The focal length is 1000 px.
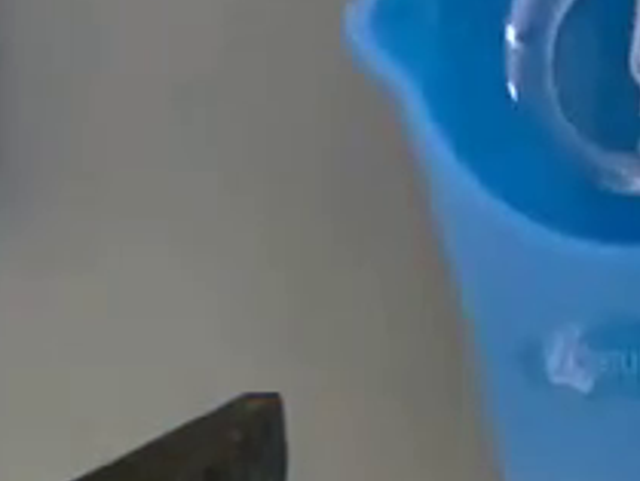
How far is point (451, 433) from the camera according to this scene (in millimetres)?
125

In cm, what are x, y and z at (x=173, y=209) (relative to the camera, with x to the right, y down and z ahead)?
(-1.9, -0.4, 14.6)

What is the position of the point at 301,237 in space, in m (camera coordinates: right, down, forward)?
(-0.002, 0.000, 0.138)

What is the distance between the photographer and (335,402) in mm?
132

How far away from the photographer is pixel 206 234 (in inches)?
5.65

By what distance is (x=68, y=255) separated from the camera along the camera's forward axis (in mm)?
151

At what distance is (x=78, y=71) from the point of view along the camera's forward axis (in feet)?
0.52

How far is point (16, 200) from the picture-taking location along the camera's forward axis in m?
0.16

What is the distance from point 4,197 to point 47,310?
1.8 centimetres

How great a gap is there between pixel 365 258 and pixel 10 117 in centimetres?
6.0

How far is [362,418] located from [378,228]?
0.03 m

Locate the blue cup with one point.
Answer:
(638,222)

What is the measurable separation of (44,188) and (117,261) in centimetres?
1.6

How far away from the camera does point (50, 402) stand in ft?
0.49

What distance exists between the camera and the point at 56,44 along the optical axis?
0.526ft
